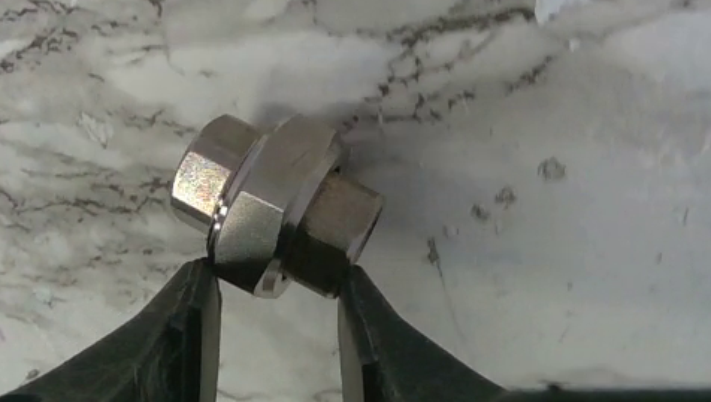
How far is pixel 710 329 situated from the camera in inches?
6.12

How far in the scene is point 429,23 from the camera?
0.470 feet

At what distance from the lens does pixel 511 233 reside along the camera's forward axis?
158 mm

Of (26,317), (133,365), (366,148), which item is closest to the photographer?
(133,365)

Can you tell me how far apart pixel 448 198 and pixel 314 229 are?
0.04 meters

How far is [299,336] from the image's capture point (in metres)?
0.19

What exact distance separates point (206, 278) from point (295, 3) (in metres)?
0.07

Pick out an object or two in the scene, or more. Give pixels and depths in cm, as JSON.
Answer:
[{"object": "small metal nut-like fitting", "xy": [275, 202], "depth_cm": 12.8}]

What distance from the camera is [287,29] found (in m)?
0.15

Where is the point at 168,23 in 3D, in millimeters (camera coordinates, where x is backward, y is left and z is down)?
(-159, 47, -45)

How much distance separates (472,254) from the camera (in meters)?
0.16

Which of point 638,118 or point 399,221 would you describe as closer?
point 638,118

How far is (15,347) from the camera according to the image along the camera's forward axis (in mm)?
224

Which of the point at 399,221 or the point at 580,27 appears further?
the point at 399,221

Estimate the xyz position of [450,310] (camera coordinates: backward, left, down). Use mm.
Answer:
(-171, -24, 28)

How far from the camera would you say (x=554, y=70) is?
14.1cm

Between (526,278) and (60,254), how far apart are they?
0.14m

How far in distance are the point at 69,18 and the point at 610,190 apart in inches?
5.54
